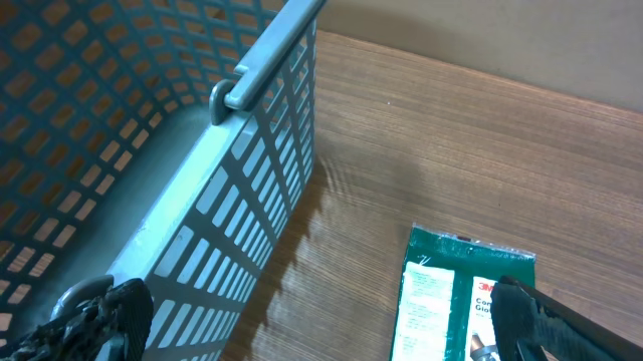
- Where does the dark green packet at (457, 302) sit laterally compared with the fingertips in cm? Format: JSON Use signs: + is right.
- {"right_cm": 14.4}
- Is the gripper going to be short of the dark green packet at (457, 302) even after moving 30 centimetres in the direction it points? Format: JSON
- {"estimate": false}
- What's the image-vertical offset of the dark green packet at (457, 302) from the gripper's line in the wrist camera in cm? Format: JSON Count up as positive.
- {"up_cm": -19.5}
